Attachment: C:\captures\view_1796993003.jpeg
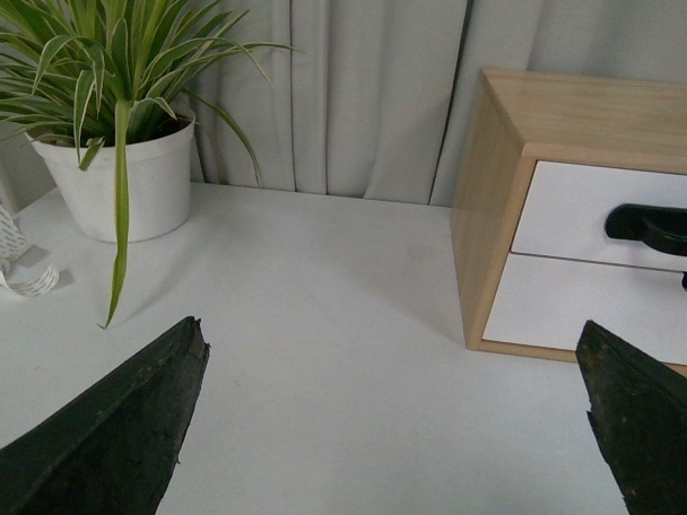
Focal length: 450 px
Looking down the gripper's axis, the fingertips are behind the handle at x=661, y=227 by 0.21 metres.
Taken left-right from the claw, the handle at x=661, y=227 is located 0.22 metres to the right.
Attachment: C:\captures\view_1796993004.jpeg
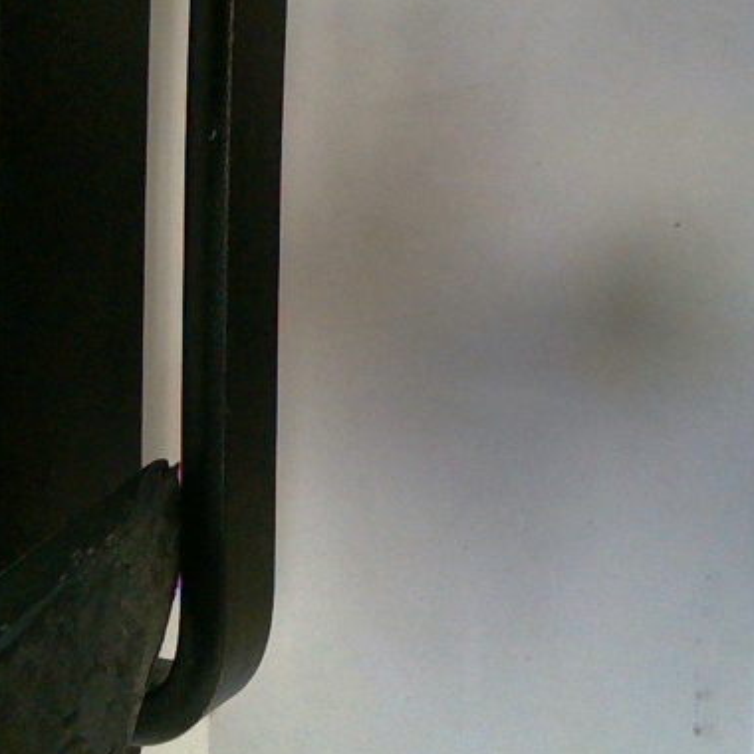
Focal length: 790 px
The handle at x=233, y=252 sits 0.05 metres from the gripper's fingertips.
